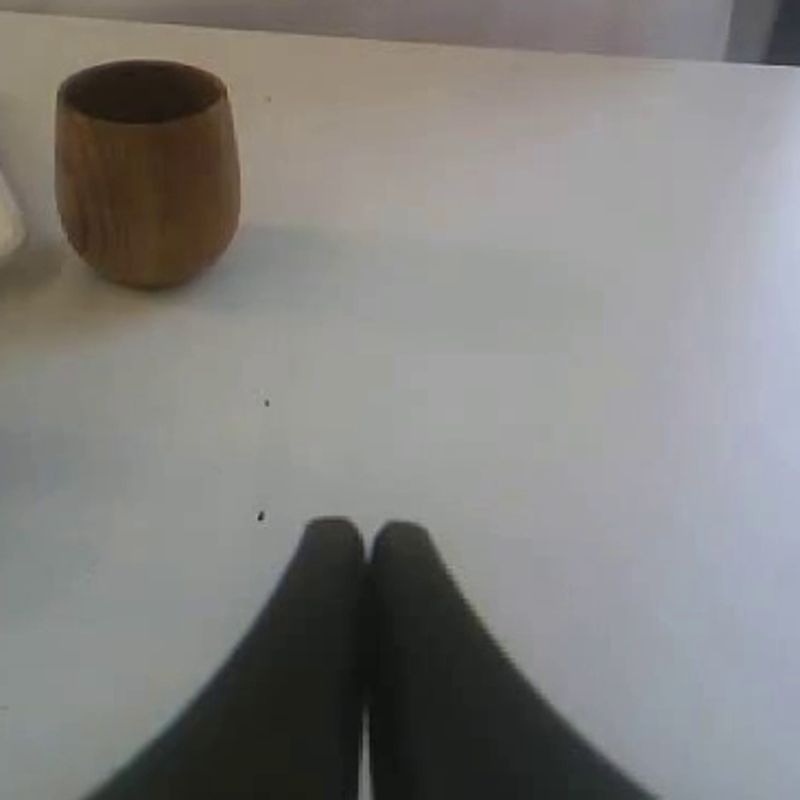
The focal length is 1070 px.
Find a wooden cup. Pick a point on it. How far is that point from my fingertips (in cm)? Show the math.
Where the fingertips would meet: at (369, 644), depth ≈ 12.0 cm
Wooden cup: at (147, 138), depth ≈ 41.2 cm
Forward = object depth - fingertip depth = 41.2 - 12.0 = 29.2 cm
Right of the fingertips ≈ -8.1 cm
Down from the fingertips ≈ -11.1 cm
Distance = √(forward² + right² + down²) = √(29.2² + (-8.1)² + (-11.1)²) = 32.3 cm
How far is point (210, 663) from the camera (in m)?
0.307
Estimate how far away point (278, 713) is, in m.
0.078
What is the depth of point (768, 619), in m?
0.329
